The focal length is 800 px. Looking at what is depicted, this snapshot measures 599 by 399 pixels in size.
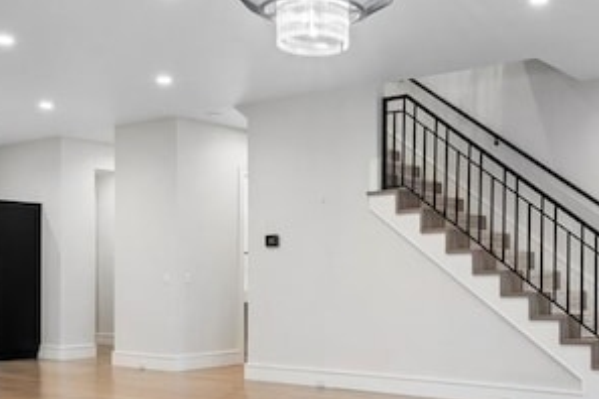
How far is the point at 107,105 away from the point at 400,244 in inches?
147

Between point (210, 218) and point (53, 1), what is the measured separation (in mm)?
4425

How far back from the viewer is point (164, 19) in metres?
6.03

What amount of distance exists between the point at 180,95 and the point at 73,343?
442cm

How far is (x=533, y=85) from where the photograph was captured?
7794 millimetres

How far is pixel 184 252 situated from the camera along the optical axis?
956cm

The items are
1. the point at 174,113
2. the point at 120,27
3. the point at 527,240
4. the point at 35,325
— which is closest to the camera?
the point at 120,27

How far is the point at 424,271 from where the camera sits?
287 inches

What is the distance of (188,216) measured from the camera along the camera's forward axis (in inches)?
378

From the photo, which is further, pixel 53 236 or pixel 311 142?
pixel 53 236

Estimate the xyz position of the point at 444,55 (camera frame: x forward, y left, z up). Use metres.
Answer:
(6.66, -1.22, 1.20)

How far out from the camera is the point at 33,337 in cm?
1121

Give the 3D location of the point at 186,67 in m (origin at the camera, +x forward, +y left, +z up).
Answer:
(7.38, 0.97, 1.15)

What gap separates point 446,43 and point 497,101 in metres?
1.96

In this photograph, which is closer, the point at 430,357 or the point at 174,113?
the point at 430,357

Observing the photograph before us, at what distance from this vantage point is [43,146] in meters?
11.6

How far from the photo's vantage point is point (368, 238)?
25.3ft

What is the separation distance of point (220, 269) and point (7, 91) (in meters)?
3.01

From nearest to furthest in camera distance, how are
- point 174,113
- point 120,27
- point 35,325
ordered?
point 120,27, point 174,113, point 35,325

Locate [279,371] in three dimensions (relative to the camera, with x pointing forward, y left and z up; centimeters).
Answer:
(827, 20, -179)

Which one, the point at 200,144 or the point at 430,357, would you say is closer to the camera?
the point at 430,357

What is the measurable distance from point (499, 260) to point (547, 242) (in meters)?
0.78

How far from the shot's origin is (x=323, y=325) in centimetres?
799
